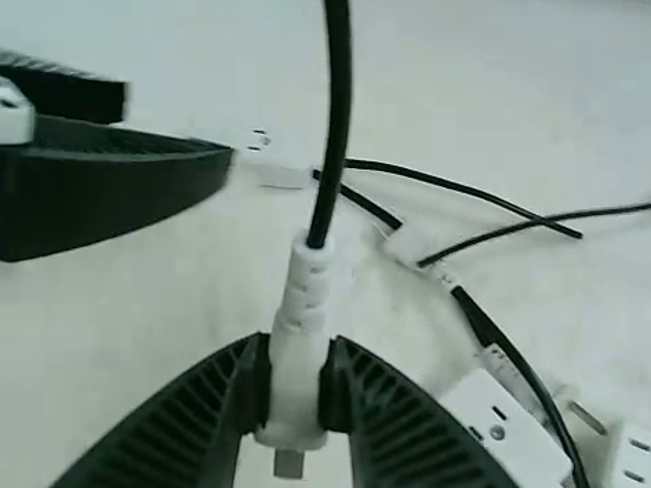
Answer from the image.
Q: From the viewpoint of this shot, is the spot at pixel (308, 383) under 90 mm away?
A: No.
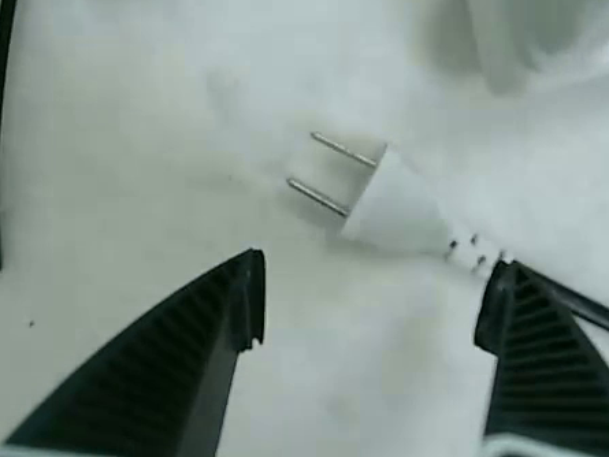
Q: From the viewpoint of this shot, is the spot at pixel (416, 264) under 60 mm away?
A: No.
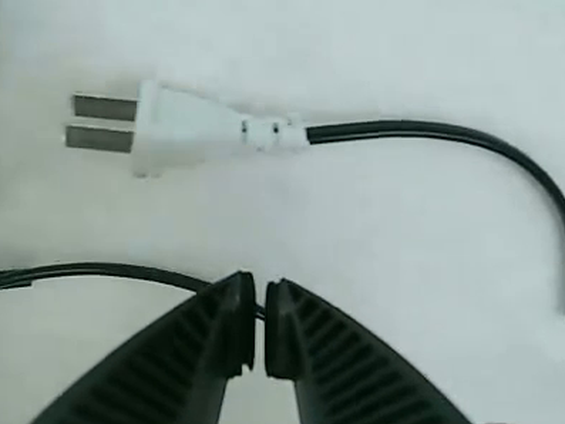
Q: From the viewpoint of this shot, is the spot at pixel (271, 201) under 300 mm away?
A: Yes.
